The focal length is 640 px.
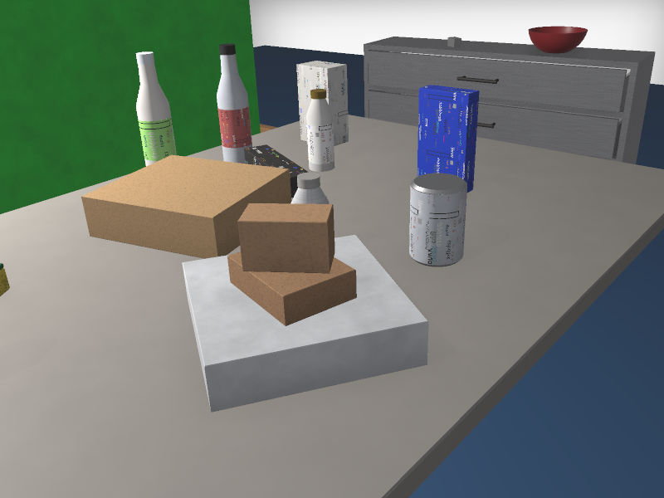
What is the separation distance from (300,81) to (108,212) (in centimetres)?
58.1

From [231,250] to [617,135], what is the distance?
1356 millimetres

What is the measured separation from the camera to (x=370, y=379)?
2.135 feet

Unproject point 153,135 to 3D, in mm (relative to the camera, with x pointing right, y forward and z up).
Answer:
(-328, 1186, 209)

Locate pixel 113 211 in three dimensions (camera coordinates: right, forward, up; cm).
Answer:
(-32.4, 95.4, 5.6)

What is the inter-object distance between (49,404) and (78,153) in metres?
0.976

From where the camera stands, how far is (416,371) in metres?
0.660

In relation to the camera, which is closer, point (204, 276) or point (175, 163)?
point (204, 276)

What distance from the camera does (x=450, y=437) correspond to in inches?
22.95

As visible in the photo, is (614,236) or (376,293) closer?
(376,293)

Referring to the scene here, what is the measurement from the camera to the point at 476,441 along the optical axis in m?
1.434

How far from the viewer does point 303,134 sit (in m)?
1.428

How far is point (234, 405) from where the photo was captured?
0.618 m

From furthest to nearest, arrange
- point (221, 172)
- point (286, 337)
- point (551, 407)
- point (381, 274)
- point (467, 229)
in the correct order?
point (551, 407) > point (221, 172) > point (467, 229) > point (381, 274) > point (286, 337)

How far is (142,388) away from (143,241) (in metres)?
0.350

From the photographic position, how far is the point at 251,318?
663 mm

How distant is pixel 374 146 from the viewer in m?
1.377
